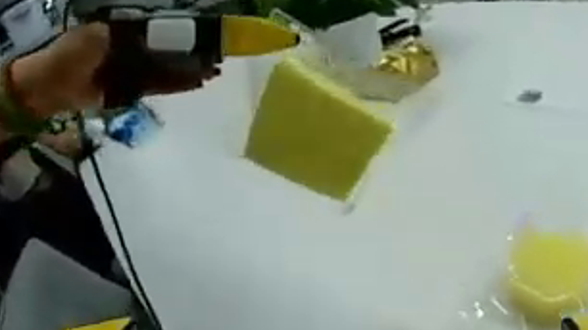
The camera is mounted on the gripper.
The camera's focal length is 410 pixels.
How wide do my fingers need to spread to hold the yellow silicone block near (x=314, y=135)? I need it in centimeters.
8 cm
